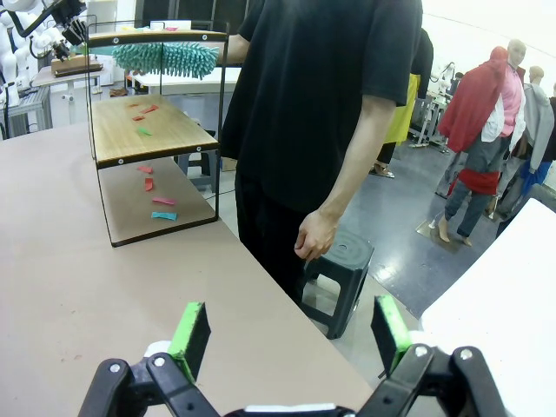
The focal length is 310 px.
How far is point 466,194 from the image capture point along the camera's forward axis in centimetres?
209.1

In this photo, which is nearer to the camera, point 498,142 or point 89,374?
point 89,374

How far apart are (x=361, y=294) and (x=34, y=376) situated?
64.64 inches

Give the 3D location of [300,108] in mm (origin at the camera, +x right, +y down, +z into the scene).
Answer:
(46, -228, 621)

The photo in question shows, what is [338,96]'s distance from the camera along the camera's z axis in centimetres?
59.0

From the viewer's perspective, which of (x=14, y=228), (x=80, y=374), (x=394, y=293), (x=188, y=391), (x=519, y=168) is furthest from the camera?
(x=519, y=168)

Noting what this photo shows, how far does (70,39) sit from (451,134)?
2312 millimetres

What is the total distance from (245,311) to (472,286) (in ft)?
1.496

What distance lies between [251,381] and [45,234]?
466 mm

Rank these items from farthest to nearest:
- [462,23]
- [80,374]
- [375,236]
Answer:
[462,23] > [375,236] > [80,374]

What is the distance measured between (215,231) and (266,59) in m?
0.403

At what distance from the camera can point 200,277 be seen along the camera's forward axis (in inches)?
18.55

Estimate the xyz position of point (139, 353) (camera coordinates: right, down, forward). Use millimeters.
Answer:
(-174, 170, 341)

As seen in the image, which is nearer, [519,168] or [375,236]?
[375,236]

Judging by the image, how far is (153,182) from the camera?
695 millimetres

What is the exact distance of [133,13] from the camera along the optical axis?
4.899 m

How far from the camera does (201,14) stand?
601.7 cm

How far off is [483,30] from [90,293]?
5934mm

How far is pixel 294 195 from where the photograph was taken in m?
0.714

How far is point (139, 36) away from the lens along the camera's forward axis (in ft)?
1.109

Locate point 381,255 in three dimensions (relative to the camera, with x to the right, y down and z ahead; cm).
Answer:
(70.2, 25.7, 202.7)

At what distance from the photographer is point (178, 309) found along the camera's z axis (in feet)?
1.353
